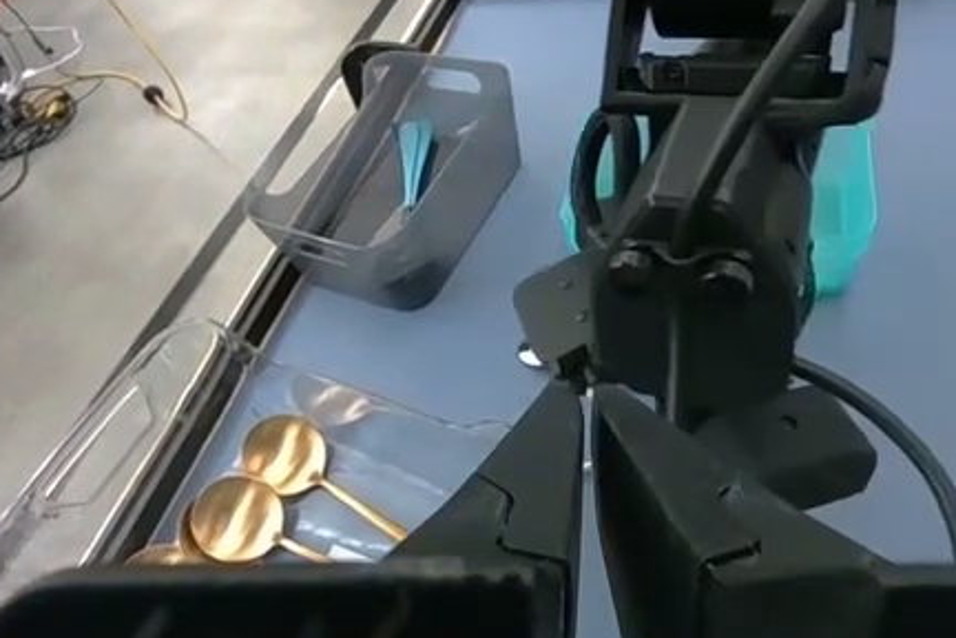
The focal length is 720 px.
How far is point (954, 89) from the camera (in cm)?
53.5
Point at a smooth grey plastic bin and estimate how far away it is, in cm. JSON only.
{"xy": [368, 251], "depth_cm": 46.6}
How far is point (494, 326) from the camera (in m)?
0.498
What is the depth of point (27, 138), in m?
2.537
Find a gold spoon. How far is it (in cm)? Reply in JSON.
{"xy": [284, 446], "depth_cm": 45.0}
